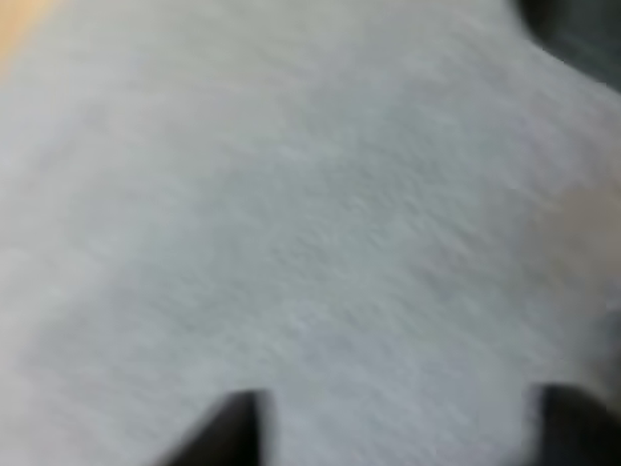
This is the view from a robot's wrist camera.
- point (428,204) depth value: 0.213 metres
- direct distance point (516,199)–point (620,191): 0.024 metres
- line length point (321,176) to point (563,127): 0.074 metres
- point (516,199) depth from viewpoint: 0.194 metres
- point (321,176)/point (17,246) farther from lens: Point (17,246)
